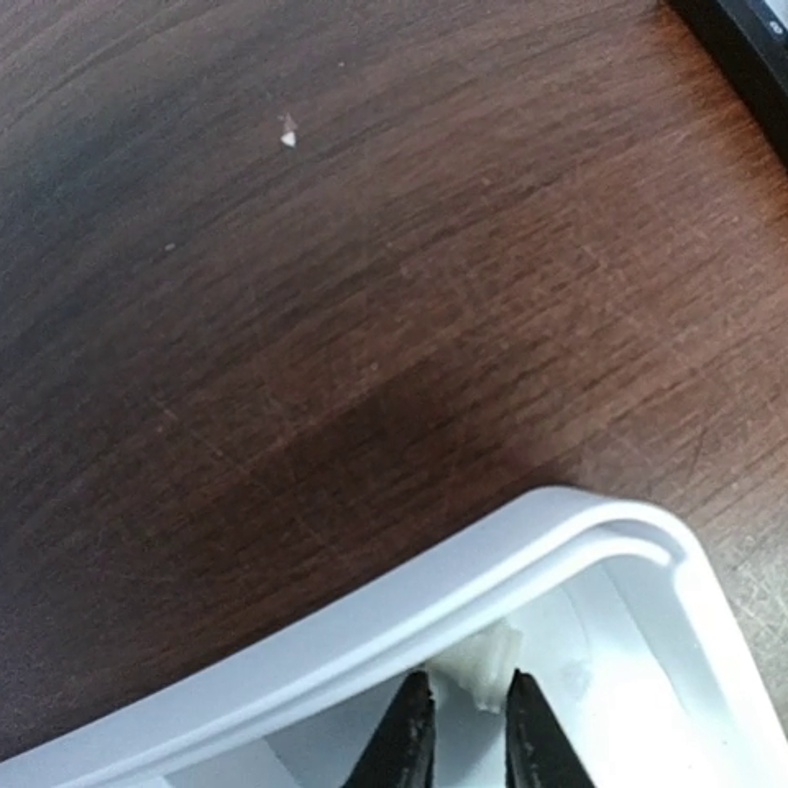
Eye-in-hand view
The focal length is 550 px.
Where's the white tray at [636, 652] relative to you, gripper frame, all three ways? Answer: Right 1.3 inches, up 0.1 inches and forward 0.3 inches
